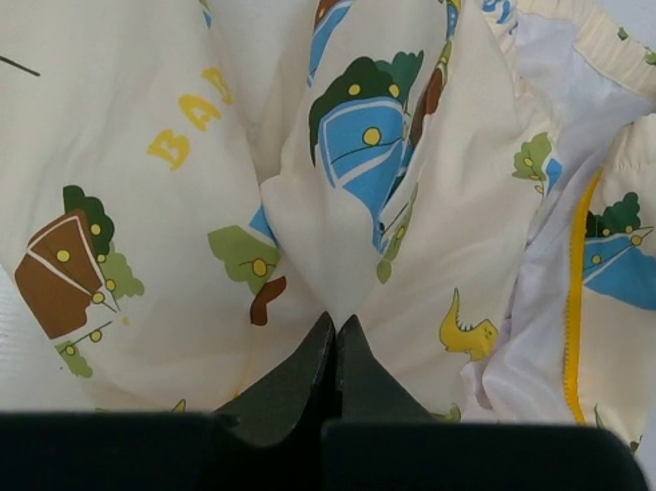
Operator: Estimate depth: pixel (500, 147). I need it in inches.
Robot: The camera is 9.1 inches from pixel (500, 147).
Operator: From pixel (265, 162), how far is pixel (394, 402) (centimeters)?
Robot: The distance is about 18.4 centimeters.
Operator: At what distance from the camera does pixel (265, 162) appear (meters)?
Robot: I'd estimate 0.251 meters.
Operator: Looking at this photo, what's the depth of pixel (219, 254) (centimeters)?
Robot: Roughly 19.9 centimeters from the viewpoint.
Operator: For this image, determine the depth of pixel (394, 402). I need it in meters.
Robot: I'd say 0.083 meters.
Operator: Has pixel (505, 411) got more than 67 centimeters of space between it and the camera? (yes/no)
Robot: No
